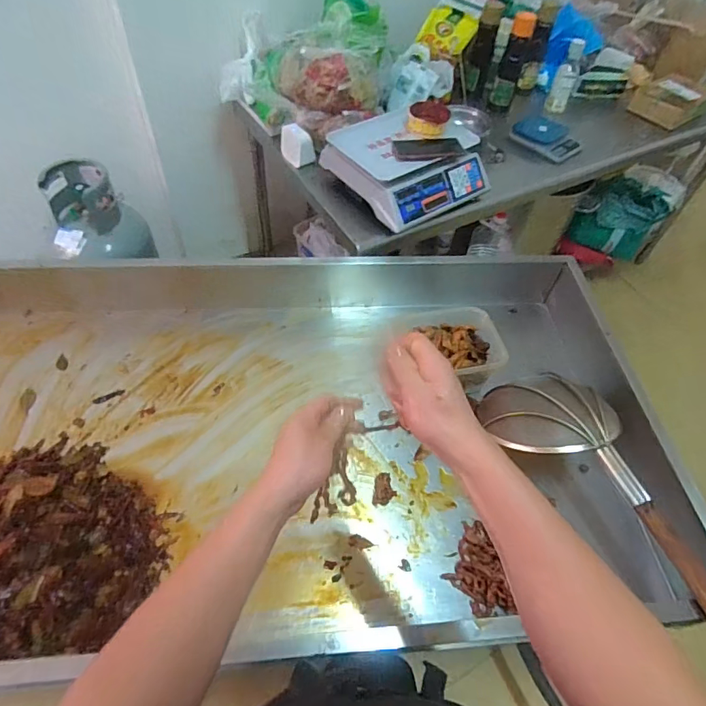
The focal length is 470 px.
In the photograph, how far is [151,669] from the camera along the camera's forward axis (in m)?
0.324

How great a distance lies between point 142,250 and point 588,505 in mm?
1317

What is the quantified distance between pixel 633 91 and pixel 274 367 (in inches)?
51.87

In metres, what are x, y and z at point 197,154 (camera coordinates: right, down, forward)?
(-0.460, -0.587, 1.401)

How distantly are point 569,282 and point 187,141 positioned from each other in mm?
1102

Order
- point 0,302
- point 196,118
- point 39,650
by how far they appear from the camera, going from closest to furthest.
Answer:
point 39,650 → point 0,302 → point 196,118

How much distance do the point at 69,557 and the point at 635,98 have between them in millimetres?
1770

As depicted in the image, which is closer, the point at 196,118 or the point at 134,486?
the point at 134,486

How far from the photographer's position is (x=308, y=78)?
1.061 metres

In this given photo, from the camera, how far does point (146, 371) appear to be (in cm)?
99.6

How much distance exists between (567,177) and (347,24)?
25.71 inches

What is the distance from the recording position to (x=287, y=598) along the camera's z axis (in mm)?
787

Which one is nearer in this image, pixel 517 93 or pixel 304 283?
pixel 304 283

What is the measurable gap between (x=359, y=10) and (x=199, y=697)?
4.237ft

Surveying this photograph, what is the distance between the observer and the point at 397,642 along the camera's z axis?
679 millimetres

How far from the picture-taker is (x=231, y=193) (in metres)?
1.537

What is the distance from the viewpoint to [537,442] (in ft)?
2.831

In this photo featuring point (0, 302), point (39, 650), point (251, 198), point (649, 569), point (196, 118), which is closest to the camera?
point (39, 650)

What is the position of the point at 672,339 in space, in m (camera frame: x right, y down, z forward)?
(1.265, -0.053, 1.874)

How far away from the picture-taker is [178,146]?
1.348 m

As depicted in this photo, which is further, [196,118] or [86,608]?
[196,118]

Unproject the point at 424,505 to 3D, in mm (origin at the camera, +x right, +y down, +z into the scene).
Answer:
(135, 288, 894)

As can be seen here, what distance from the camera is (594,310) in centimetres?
100.5
